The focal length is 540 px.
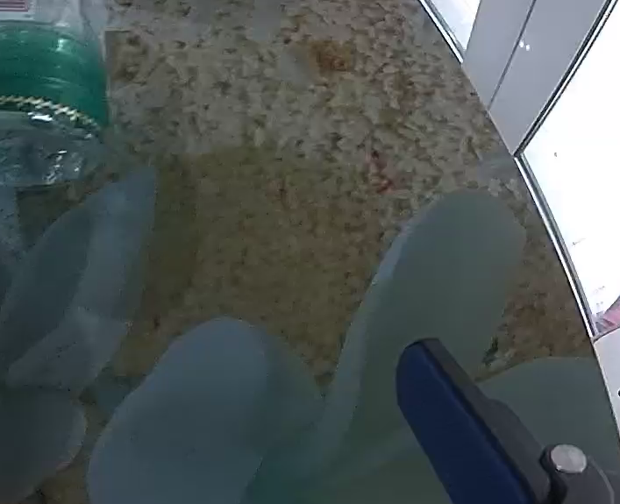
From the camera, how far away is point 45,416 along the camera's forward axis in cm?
17.2

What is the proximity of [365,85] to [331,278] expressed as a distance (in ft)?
0.238

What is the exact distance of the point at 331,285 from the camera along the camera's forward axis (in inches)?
7.05

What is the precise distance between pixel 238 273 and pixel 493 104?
75.9cm

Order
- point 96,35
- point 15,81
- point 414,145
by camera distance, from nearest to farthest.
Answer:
1. point 15,81
2. point 96,35
3. point 414,145

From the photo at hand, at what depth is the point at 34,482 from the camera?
0.166 meters

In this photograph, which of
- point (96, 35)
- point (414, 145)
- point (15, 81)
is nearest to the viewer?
point (15, 81)

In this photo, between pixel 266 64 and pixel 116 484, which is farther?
pixel 266 64

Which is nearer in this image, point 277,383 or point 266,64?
point 277,383

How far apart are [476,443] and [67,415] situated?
0.469 feet

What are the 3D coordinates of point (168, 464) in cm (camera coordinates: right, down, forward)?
(-4.4, 7.2, 16.7)

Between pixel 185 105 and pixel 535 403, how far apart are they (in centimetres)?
16.7

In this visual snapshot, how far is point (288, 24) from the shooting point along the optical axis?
20.2 cm

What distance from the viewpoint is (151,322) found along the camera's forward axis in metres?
0.178

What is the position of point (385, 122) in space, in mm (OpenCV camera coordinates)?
(28, -46, 191)

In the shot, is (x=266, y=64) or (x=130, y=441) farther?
(x=266, y=64)

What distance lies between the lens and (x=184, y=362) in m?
0.175

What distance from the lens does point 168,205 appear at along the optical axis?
0.187 metres

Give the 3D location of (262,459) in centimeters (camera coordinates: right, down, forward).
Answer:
(-1.3, 6.8, 16.7)

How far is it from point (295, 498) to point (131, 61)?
0.177m

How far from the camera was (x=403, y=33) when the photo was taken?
198 mm

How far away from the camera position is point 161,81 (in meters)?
0.199

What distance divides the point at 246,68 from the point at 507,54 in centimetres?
62.8
